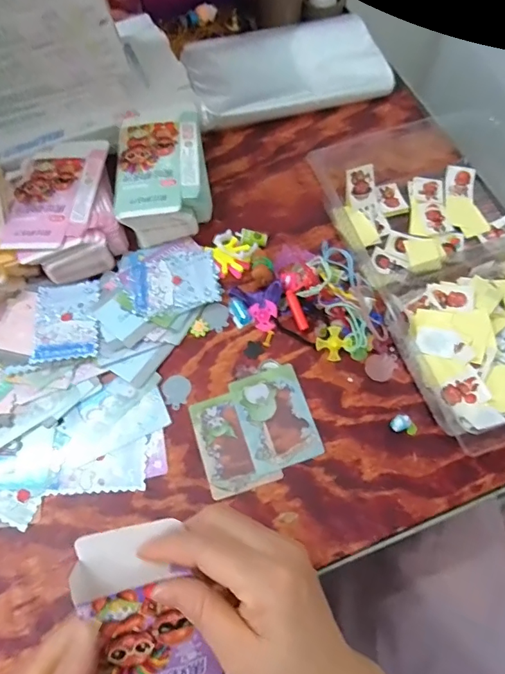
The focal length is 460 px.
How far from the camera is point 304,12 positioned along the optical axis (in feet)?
2.102

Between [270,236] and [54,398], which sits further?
[270,236]

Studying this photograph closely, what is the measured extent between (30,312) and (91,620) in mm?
300

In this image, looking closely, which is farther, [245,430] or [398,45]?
[398,45]

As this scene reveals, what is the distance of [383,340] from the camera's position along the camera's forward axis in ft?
1.425

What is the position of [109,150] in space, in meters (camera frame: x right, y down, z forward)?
(-0.157, -0.204, 0.504)

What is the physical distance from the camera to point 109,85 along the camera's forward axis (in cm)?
52.0

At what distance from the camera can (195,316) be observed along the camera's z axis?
458 mm

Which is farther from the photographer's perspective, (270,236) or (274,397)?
(270,236)

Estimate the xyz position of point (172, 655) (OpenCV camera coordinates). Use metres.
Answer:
(-0.048, 0.190, 0.275)

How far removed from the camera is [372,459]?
40.1cm

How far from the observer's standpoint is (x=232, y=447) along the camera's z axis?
0.408 meters

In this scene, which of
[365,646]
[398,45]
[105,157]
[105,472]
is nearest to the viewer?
[105,472]

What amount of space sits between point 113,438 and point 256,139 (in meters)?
0.387

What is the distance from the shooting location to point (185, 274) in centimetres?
47.0

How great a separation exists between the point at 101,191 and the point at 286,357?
10.21 inches

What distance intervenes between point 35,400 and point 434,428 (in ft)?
1.195

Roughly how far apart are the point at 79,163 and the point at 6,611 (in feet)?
1.374

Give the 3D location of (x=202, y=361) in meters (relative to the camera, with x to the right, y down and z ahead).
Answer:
(-0.049, 0.023, 0.444)

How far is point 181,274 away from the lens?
0.472 m

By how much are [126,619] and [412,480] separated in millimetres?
250

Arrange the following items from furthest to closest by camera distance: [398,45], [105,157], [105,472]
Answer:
[398,45]
[105,157]
[105,472]

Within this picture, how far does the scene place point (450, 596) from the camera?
430mm
